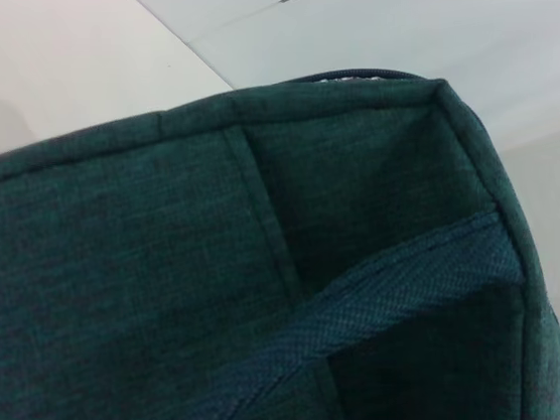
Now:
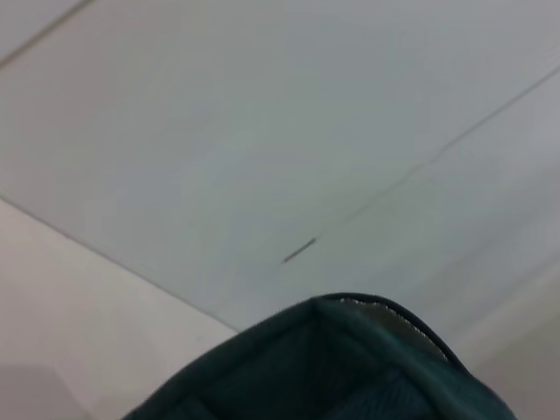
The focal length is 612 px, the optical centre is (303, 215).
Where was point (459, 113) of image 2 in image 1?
out of view
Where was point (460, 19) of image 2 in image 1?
out of view
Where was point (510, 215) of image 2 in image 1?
[554, 9]
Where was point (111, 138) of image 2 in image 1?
out of view
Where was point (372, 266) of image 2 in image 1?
[385, 33]
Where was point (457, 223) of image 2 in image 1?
[495, 3]
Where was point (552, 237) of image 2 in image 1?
out of view
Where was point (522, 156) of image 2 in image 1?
out of view
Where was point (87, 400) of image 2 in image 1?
[14, 94]
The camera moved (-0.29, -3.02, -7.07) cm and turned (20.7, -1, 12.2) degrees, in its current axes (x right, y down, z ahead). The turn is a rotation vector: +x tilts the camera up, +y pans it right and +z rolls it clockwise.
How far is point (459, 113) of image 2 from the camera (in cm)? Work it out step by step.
Same point in image 1: out of view, so can't triangulate
Depth: about 59.8 cm
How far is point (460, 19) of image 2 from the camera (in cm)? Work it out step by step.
Same point in image 1: out of view, so can't triangulate
Depth: about 49.1 cm
